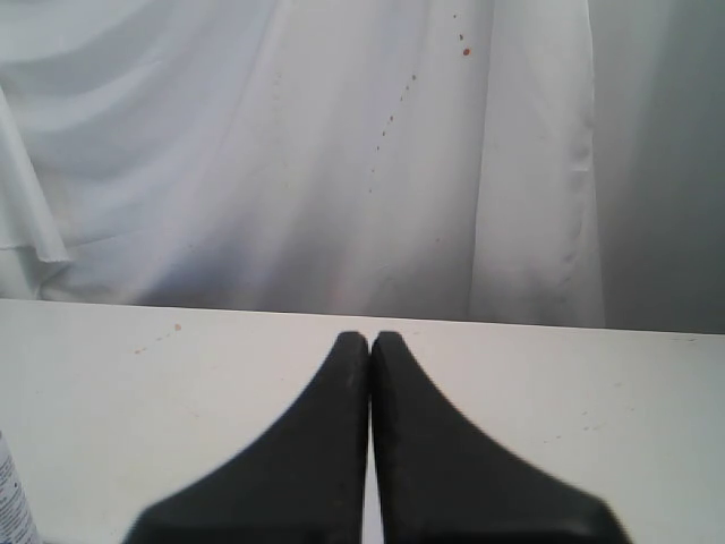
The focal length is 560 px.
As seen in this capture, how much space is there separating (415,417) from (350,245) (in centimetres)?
73.0

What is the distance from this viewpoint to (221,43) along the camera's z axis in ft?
2.47

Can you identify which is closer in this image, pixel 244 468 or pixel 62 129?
pixel 244 468

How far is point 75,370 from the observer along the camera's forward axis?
2.177 ft

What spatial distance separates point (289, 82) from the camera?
0.74m

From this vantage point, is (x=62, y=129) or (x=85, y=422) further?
(x=62, y=129)

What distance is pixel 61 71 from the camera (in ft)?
2.58

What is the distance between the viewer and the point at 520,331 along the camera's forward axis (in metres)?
0.66

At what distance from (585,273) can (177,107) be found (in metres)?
0.60

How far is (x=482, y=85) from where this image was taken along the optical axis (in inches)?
27.31

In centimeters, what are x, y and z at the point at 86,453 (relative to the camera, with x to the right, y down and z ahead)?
(-25.7, 19.3, 52.8)

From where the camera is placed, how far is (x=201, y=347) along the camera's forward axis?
2.255 feet

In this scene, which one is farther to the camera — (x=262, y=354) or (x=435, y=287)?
(x=435, y=287)

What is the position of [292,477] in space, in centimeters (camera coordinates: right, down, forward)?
(-0.8, 2.6, 6.4)

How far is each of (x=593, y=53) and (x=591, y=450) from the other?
0.46 meters

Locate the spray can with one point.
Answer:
(13, 498)

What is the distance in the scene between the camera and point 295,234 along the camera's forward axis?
82.3 centimetres

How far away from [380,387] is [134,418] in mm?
551
